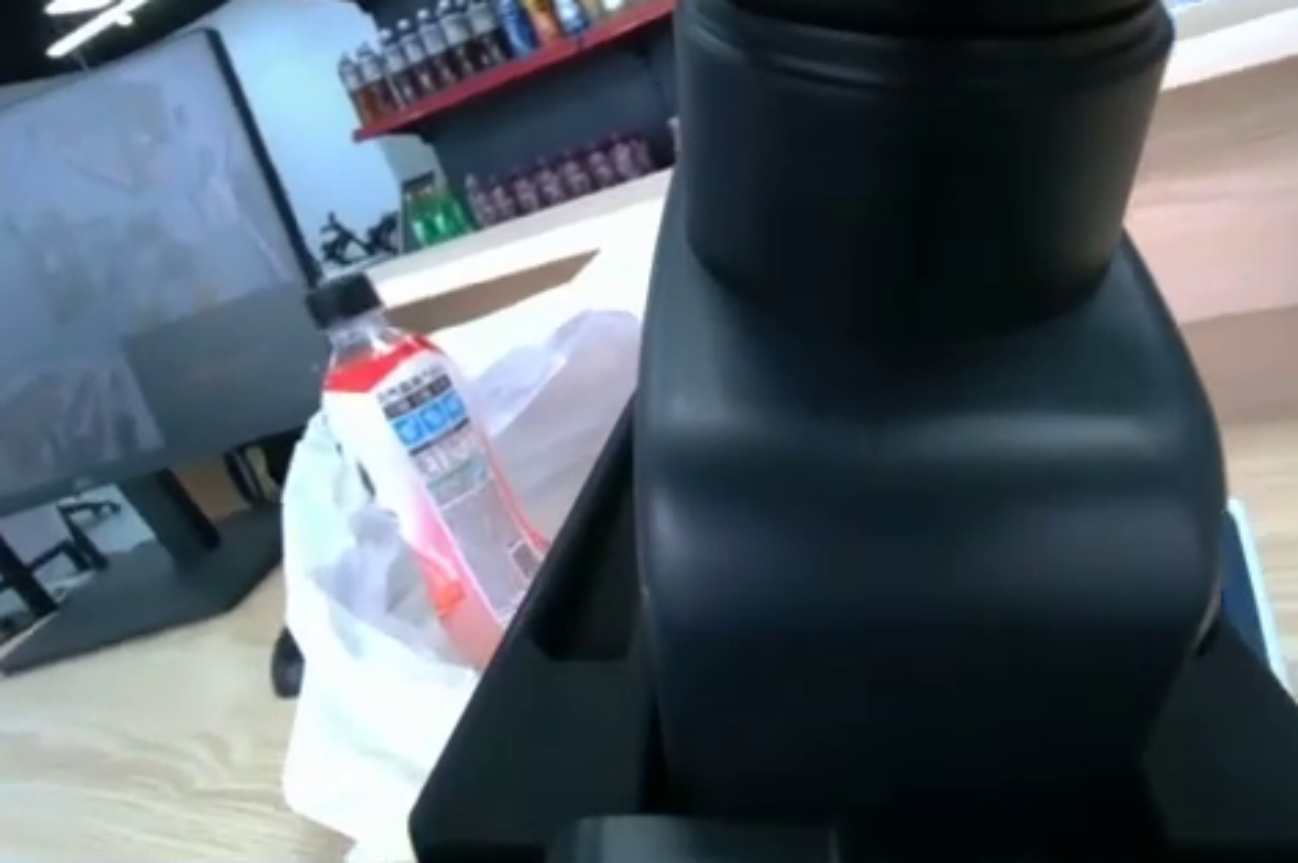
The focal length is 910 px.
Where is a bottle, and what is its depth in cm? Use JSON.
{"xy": [405, 421], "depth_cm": 41.5}
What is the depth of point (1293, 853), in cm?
6.6
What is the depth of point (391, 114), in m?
2.31
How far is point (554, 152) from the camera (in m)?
2.36
